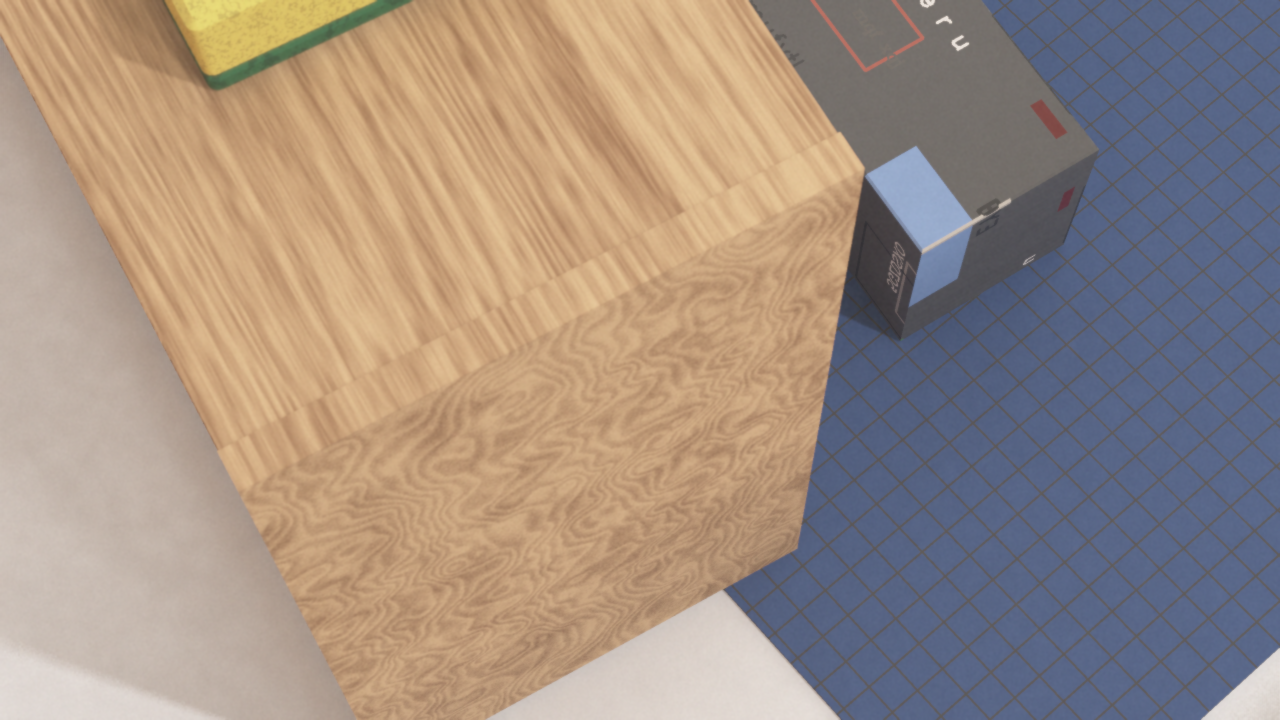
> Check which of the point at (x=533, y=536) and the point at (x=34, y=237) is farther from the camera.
The point at (x=34, y=237).
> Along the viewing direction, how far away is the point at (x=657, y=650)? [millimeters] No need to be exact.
Approximately 761 mm.
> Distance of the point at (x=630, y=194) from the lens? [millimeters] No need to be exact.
Approximately 513 mm.
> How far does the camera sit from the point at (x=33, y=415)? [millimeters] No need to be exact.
Approximately 795 mm.
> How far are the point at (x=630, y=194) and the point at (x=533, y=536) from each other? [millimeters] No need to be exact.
Approximately 135 mm.
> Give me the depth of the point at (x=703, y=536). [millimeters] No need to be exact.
Approximately 700 mm.
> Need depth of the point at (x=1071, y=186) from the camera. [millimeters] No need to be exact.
Approximately 763 mm.
